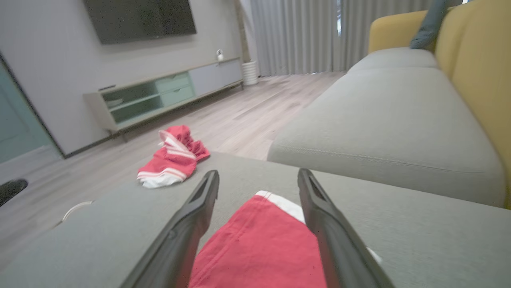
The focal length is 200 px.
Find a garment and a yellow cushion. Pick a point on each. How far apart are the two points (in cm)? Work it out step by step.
Garment: pixel (171, 166), depth ≈ 44.9 cm
Yellow cushion: pixel (455, 23), depth ≈ 111.8 cm
Difference in the image plane ≈ 165.1 cm
Depth difference = 111.8 - 44.9 = 66.9 cm
Total distance = √(difference in the image plane² + depth difference²) = √(165.1² + 66.9²) = 178.1 cm
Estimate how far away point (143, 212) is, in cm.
36.7
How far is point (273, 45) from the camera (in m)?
3.733
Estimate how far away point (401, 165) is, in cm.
43.7
